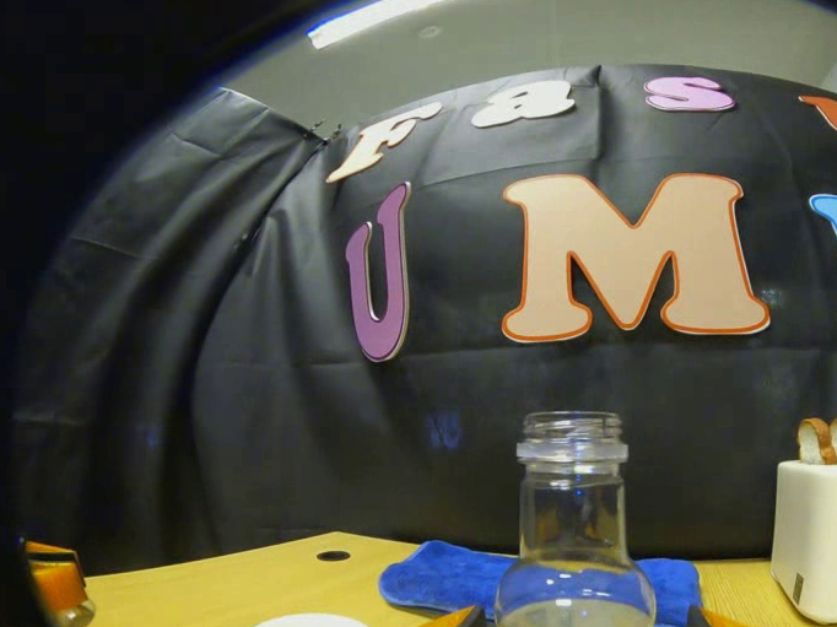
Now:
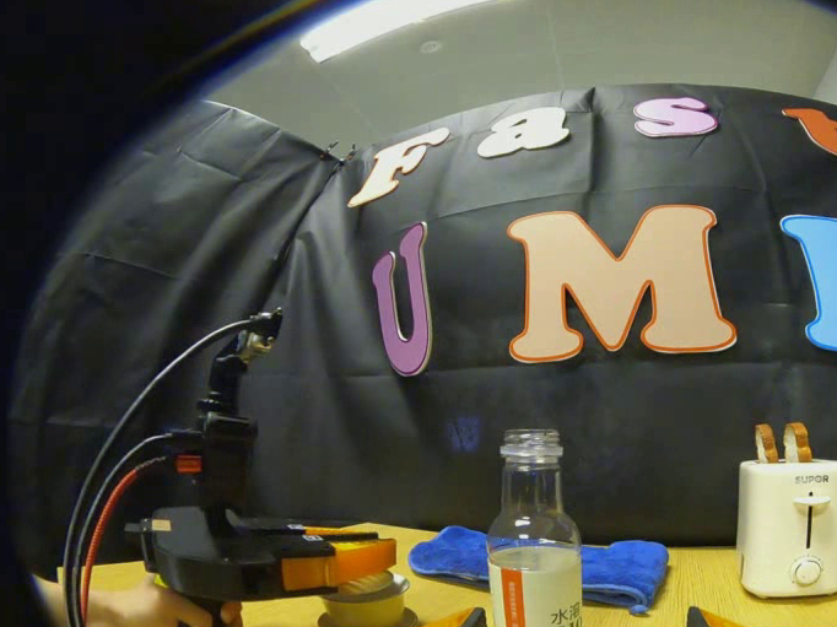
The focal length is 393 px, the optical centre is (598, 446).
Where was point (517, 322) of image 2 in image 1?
[511, 296]
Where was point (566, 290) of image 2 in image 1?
[572, 258]
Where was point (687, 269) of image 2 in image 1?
[713, 241]
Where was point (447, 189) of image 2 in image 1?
[435, 158]
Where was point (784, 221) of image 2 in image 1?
[813, 200]
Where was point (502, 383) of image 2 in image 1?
[492, 368]
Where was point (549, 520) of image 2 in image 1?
[605, 568]
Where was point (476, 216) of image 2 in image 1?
[467, 183]
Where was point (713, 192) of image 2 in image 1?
[736, 165]
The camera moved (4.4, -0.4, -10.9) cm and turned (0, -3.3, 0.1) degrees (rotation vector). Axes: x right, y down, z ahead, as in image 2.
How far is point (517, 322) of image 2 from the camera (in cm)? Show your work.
In image 1: (511, 296)
Lens distortion: too large to triangulate
Estimated depth ~ 64.3 cm
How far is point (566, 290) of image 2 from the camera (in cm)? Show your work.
In image 1: (572, 258)
Lens distortion: too large to triangulate
Estimated depth ~ 61.7 cm
